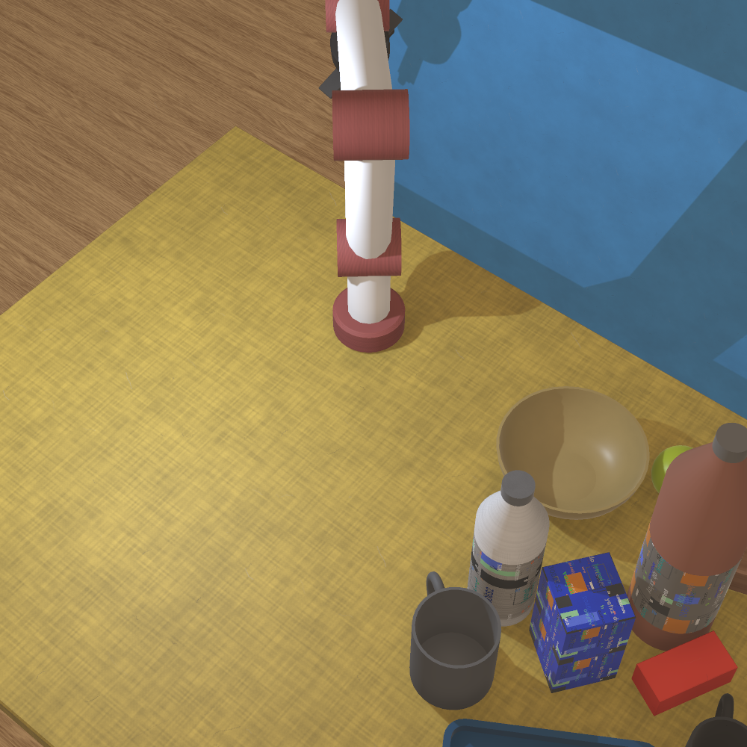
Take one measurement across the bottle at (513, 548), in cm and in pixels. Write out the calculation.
Actual span ~ 6.6 cm
Endpoints: (473, 543), (544, 552)
Apparent span = sqrt((544 - 473)**2 + (552 - 543)**2) = 72 px
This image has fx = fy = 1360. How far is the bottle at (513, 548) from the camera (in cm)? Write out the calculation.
Distance from the camera = focal length * actual span / apparent span = 1360 * 6.6 / 72 = 124.7 cm
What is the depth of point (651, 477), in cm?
143.4
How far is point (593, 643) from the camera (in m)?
1.243
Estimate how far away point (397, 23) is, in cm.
165.2
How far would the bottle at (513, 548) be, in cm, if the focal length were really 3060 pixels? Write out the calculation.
Distance from the camera = focal length * actual span / apparent span = 3060 * 6.6 / 72 = 280.5 cm
